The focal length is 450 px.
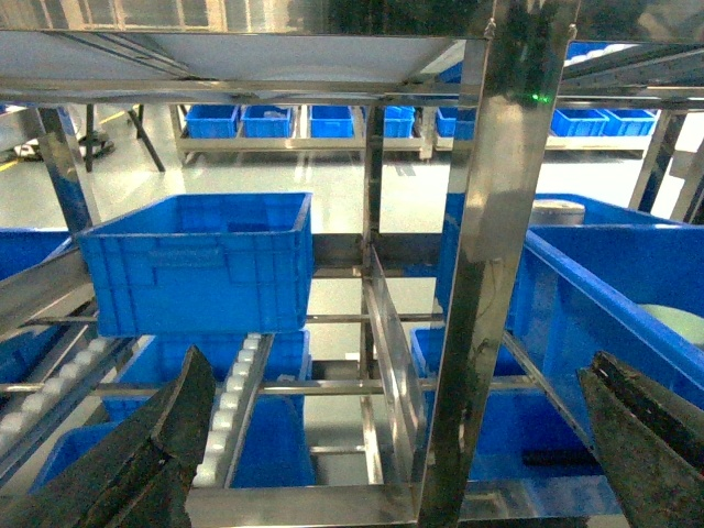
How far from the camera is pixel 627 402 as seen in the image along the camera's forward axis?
8.3 cm

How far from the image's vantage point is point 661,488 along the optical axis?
74 millimetres

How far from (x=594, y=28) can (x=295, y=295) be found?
0.54 metres

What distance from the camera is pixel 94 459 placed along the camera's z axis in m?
0.07

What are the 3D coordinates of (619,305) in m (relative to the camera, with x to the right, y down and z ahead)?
(0.223, 0.029, 0.388)

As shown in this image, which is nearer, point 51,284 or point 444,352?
point 444,352

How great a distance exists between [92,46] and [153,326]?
48.9 centimetres

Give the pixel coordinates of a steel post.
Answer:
(495,276)

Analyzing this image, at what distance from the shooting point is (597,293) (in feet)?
1.38

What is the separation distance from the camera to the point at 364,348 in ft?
4.01

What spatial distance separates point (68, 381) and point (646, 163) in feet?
3.91

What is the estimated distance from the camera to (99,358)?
641mm

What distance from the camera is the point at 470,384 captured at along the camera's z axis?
0.993ft

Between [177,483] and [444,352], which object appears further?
[444,352]

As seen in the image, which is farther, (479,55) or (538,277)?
(538,277)

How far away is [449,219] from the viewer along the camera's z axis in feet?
0.89

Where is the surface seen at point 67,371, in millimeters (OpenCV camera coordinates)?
(-402, 134, 591)

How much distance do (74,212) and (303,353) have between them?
611 millimetres
